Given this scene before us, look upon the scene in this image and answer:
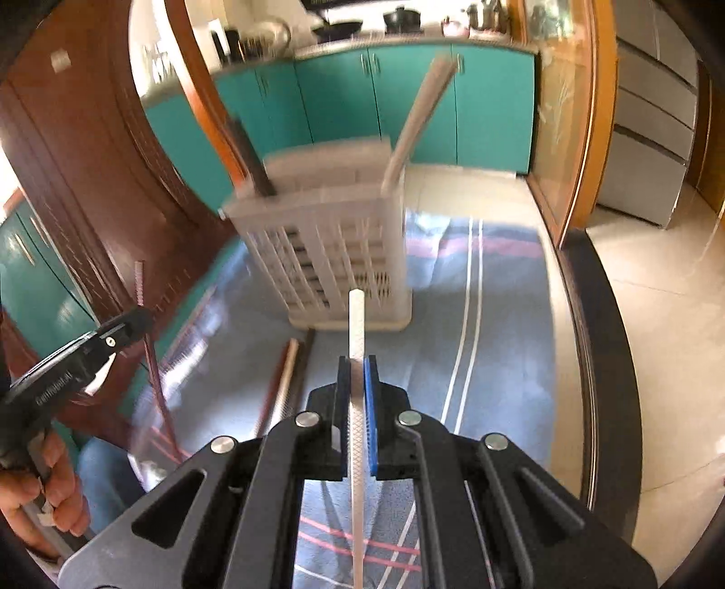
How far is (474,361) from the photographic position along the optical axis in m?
0.24

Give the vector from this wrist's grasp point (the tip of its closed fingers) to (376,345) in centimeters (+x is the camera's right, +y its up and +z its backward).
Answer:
(1.7, -1.5, -15.2)

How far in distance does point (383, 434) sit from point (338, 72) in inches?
64.32

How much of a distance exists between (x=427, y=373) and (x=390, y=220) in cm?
14.4

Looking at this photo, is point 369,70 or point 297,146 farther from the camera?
point 297,146

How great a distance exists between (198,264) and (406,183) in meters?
1.28

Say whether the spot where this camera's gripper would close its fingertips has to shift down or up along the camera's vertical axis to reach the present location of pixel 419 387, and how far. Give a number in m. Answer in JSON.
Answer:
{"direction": "down", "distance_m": 0.048}

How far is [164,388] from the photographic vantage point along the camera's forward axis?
263mm

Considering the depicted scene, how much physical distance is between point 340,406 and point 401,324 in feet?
0.67

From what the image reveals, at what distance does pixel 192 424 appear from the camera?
0.24 m

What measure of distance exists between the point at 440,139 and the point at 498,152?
338mm

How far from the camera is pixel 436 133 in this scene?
1292 mm

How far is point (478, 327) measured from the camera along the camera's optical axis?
0.26 meters

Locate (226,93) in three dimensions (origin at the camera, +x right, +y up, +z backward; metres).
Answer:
(-0.533, 0.813, -0.811)

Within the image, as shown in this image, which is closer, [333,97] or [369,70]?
[369,70]

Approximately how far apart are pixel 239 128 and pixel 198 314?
0.836ft

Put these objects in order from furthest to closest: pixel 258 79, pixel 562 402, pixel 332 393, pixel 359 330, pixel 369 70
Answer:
pixel 369 70, pixel 258 79, pixel 562 402, pixel 359 330, pixel 332 393

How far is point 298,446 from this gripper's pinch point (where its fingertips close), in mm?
65

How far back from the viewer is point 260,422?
24.1cm

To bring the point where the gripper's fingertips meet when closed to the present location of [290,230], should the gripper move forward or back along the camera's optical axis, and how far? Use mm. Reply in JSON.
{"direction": "forward", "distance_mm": 83}

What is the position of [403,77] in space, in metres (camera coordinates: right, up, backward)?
(0.226, 1.108, -1.095)

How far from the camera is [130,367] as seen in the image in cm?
21.4

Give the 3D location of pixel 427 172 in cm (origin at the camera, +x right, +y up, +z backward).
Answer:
(39.0, 68.7, -143.5)

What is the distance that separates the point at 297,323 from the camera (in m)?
0.31

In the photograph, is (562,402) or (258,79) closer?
(562,402)

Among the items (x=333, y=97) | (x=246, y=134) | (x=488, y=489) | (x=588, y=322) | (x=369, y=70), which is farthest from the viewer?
(x=333, y=97)

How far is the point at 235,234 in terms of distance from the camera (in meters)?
0.35
